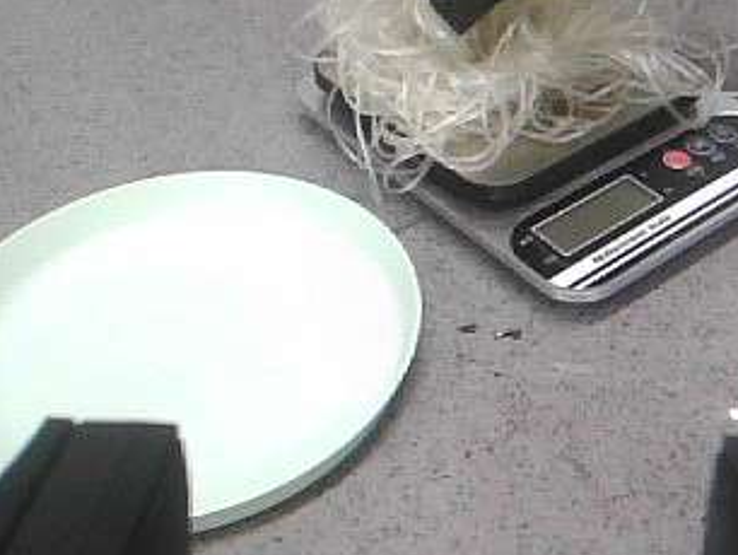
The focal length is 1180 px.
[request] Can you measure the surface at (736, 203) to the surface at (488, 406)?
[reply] 13.7 cm
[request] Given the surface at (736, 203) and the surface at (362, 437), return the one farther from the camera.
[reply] the surface at (736, 203)
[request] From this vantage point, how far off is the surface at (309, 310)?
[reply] 46.2 cm
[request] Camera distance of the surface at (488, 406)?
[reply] 42.4 cm
